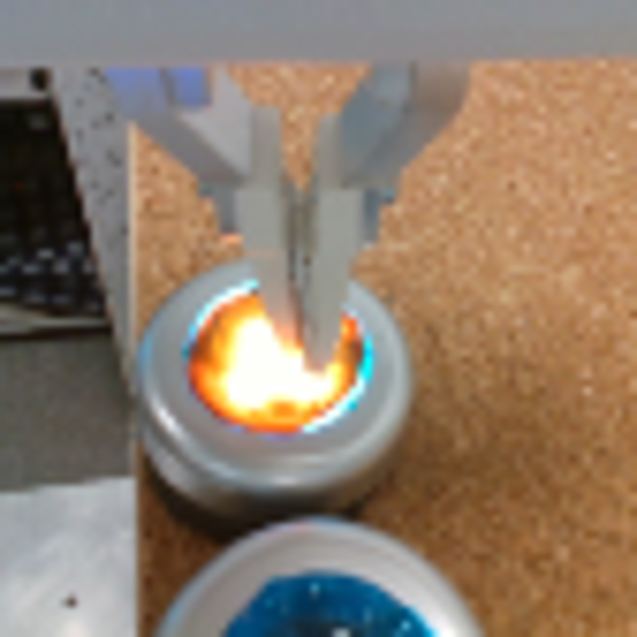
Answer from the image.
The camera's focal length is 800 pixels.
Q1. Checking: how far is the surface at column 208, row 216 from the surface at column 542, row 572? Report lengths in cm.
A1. 14.7 centimeters

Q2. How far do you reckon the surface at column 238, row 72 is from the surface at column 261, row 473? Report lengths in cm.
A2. 18.5 centimeters

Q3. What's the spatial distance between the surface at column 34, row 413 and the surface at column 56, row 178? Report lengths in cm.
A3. 46.0 centimeters

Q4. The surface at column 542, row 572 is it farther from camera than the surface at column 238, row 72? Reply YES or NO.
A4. NO

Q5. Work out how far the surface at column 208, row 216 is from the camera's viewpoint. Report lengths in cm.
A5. 26.1 centimeters

